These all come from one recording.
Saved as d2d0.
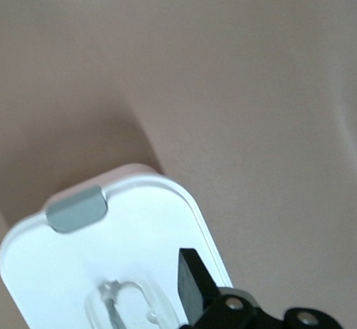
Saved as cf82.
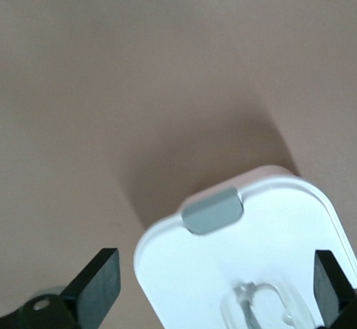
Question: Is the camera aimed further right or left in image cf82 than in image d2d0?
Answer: left

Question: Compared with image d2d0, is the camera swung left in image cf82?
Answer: yes

